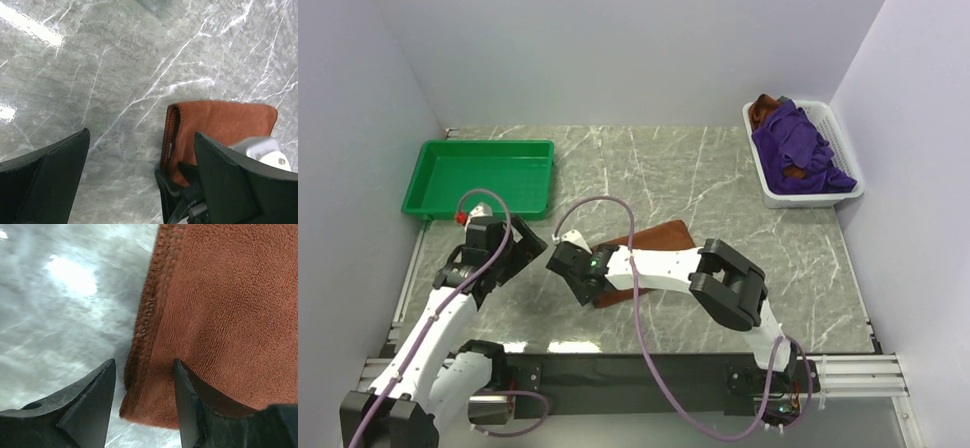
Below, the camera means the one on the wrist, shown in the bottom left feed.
From the tips of the fingers, how far is it to the cloth @ (240, 286), in centimetres?
Answer:
7.6 centimetres
